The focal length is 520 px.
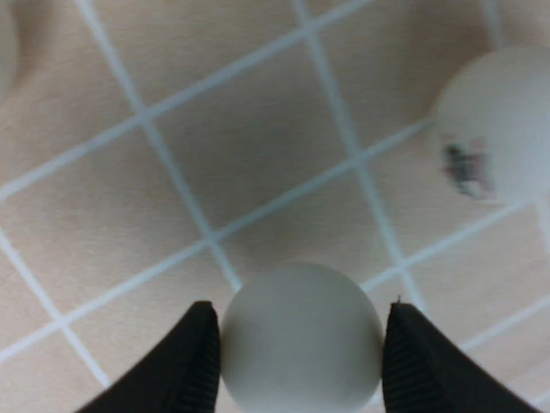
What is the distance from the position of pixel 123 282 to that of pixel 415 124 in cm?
9.4

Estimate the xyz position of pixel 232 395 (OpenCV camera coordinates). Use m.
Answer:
(-0.009, 0.040, 0.109)

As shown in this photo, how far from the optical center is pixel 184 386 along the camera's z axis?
3.32 inches

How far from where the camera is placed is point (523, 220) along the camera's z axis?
0.160m

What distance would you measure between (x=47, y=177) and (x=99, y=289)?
34 millimetres

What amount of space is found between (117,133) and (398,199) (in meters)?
0.081

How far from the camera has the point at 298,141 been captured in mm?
144

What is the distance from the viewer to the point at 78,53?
0.131m

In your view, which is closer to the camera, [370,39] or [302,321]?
[302,321]

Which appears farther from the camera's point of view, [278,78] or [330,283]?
[278,78]

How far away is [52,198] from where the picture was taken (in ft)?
0.458

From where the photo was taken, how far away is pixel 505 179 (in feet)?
0.398

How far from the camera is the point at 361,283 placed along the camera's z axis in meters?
0.159

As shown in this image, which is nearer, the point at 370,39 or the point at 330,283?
the point at 330,283

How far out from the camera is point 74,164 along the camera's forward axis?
0.138m

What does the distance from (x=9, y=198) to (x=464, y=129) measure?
0.385 ft

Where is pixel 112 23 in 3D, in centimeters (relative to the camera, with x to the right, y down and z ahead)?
(-4.0, -4.5, 13.0)

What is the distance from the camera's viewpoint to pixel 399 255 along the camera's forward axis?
158 millimetres

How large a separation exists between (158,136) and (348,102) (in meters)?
0.052

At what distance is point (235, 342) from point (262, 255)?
45mm

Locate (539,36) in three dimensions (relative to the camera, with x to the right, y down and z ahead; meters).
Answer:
(0.074, -0.047, 0.144)
